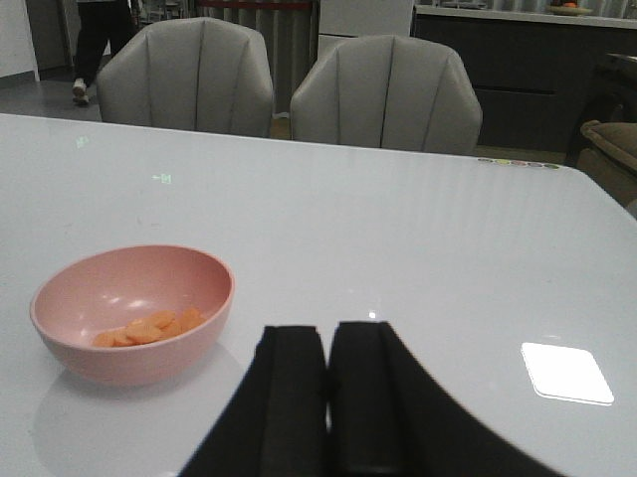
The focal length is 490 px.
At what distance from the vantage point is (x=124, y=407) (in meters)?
0.328

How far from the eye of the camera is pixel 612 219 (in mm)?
671

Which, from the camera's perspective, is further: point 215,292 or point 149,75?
point 149,75

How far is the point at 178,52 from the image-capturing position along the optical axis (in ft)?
4.455

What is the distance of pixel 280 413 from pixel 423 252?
0.486 meters

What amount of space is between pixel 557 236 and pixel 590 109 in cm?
156.3

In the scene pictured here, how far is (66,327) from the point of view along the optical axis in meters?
0.350

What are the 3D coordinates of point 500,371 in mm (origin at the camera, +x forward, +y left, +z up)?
(383, -143, -112)

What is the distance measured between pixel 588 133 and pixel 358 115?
2.459 feet

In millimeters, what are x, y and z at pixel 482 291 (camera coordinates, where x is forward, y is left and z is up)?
(485, -164, -64)

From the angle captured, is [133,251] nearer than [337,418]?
No

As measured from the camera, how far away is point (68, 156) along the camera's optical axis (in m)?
0.767

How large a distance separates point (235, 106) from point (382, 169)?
66.4cm

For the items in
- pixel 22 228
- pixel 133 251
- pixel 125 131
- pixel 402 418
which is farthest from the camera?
pixel 125 131

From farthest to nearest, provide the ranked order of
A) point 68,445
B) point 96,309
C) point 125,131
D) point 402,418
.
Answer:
point 125,131 → point 96,309 → point 68,445 → point 402,418

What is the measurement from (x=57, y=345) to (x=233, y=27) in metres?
1.223

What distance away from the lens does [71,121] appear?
944mm

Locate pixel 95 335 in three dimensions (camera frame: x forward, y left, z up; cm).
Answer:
(36.8, 16.5, -8.1)

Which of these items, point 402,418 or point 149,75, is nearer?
point 402,418

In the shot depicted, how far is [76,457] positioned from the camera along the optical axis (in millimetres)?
293

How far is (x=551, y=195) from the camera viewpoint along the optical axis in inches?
29.16

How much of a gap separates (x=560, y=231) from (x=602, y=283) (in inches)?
4.92

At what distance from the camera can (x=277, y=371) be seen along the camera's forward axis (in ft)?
0.302
